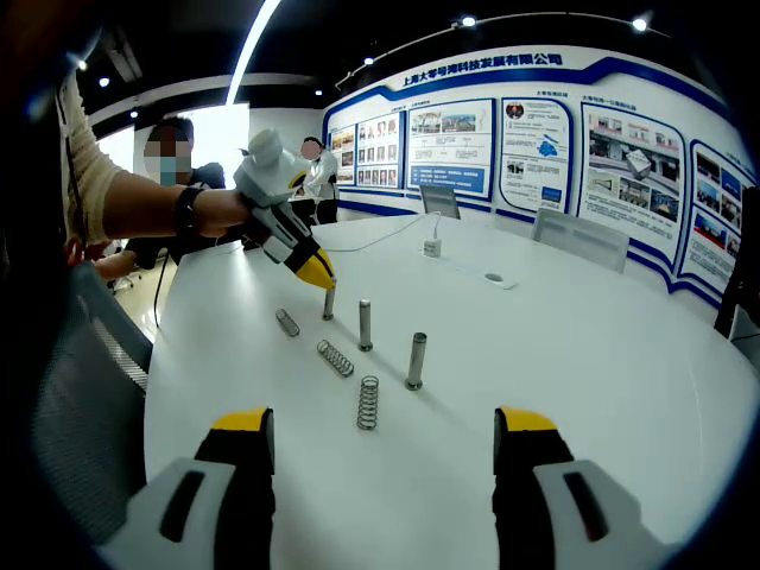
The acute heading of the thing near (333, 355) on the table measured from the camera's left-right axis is 49°.
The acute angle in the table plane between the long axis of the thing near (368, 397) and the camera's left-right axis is 87°.
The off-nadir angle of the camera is 66°.
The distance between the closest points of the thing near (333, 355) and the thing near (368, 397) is 15 millimeters.
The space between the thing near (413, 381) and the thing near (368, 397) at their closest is 24 millimeters.
